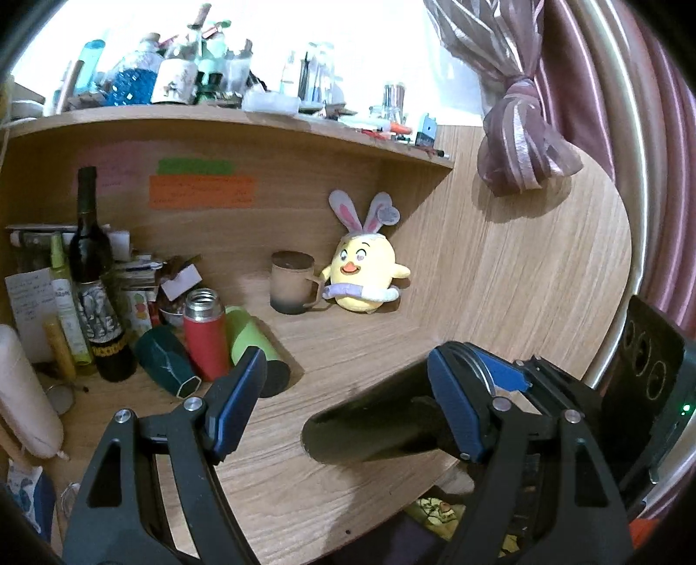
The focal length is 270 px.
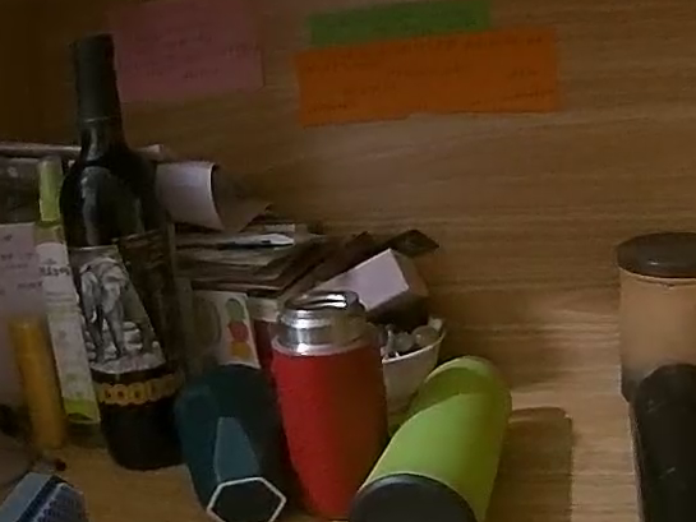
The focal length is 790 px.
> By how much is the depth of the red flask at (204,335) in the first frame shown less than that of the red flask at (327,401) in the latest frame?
12.3 cm.
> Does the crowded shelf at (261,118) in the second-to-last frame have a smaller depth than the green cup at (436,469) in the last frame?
Yes.
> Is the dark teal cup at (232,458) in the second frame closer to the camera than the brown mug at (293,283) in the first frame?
Yes.
